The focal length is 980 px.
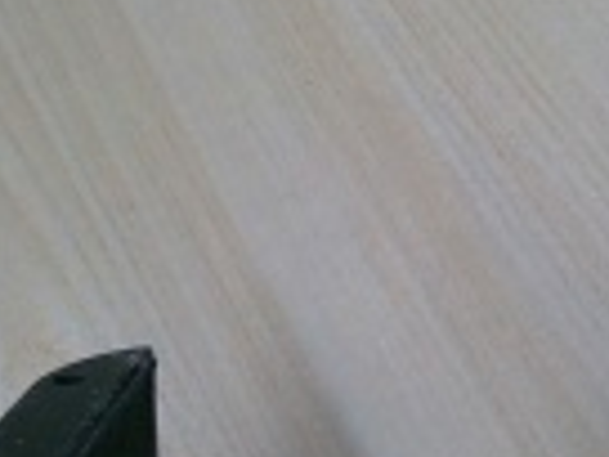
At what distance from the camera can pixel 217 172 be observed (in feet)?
0.52

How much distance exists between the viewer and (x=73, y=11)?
0.18 m

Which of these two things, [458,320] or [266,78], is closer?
[458,320]

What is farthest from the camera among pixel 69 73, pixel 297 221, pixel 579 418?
pixel 69 73

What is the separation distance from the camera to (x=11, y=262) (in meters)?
0.16

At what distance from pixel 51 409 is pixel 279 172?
79 mm

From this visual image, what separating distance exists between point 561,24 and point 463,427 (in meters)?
0.07

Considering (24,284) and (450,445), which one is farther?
(24,284)

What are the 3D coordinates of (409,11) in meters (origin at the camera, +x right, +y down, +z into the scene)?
(0.018, -0.036, 0.168)

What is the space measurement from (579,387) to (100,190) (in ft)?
0.27

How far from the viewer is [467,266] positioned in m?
0.14

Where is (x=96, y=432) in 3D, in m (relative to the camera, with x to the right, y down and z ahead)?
(-0.017, 0.017, 0.079)

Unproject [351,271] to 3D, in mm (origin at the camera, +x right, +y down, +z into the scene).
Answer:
(7, 6, 144)

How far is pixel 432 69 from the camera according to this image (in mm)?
161

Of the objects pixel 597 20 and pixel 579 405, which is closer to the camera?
pixel 579 405

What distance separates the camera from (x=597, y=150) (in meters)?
0.15

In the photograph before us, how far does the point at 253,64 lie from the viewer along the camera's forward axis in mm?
169

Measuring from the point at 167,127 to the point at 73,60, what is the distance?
0.083 feet

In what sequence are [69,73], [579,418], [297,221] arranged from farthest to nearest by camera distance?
[69,73], [297,221], [579,418]

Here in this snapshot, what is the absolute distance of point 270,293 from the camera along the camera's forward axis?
144 mm

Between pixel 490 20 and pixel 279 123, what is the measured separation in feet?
0.13

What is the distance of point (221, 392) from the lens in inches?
5.41
